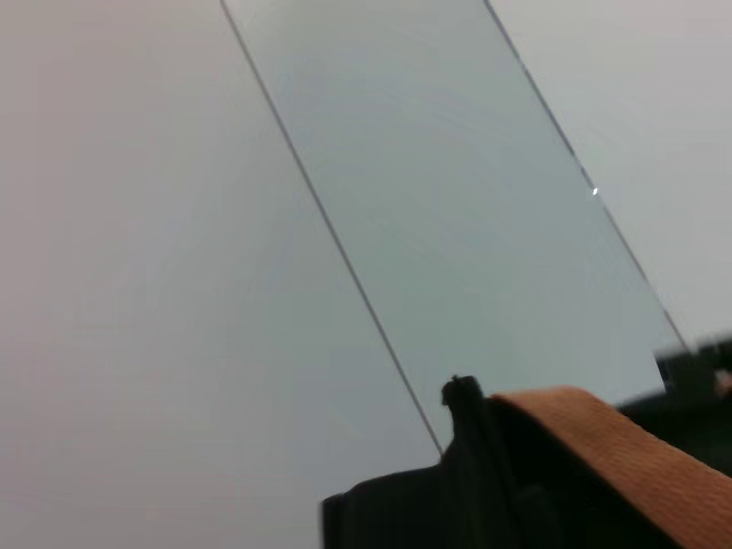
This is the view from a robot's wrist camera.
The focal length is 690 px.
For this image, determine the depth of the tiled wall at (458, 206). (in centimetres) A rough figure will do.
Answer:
The tiled wall at (458, 206) sits about 64cm away.
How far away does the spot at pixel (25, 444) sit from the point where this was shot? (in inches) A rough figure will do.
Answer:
It's roughly 15in from the lens.
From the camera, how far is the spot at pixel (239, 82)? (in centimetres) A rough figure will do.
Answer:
The spot at pixel (239, 82) sits about 56cm away.
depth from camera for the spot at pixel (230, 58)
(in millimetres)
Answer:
Its depth is about 568mm.
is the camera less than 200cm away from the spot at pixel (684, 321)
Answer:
yes
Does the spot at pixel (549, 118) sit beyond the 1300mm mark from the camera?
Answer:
no
